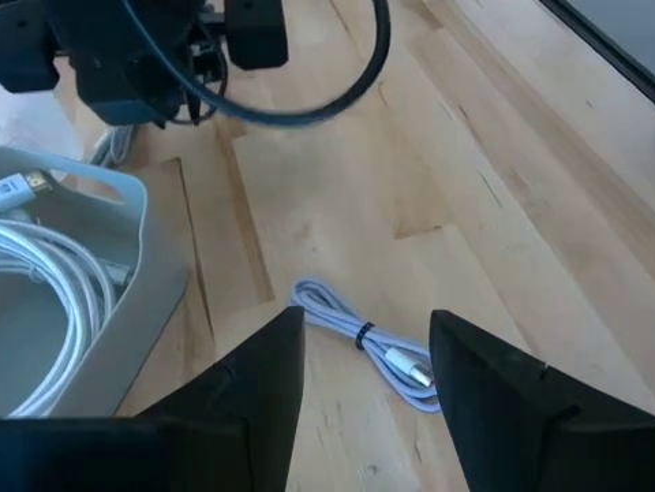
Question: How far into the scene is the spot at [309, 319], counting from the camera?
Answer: Roughly 0.27 meters

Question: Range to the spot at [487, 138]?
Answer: Roughly 0.34 meters

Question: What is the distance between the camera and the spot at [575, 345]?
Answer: Roughly 0.25 meters

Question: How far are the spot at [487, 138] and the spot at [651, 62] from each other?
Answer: Roughly 0.16 meters

